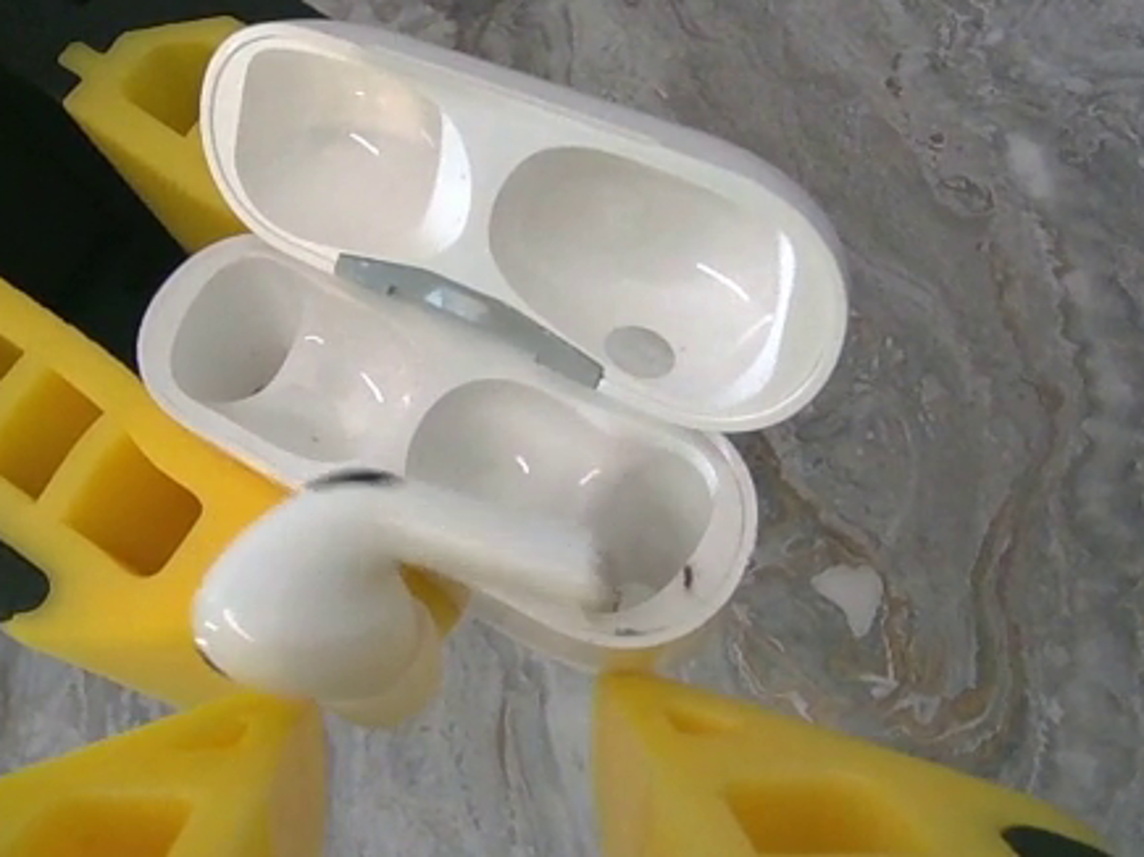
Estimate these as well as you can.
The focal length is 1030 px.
Ranking the objects by how close they appear to the image's bottom edge, closest first, does the lid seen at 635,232 rank above the white earbud seen at 306,611?
1) yes 2) no
-> 2)
If image x increased to the left instead, would the x of the white earbud seen at 306,611 minus the x of the lid be positive or negative?
1) negative 2) positive
-> 2)
Does the right side of the frame lie nearer to the white earbud seen at 306,611 than the left side does?
1) no 2) yes
-> 1)
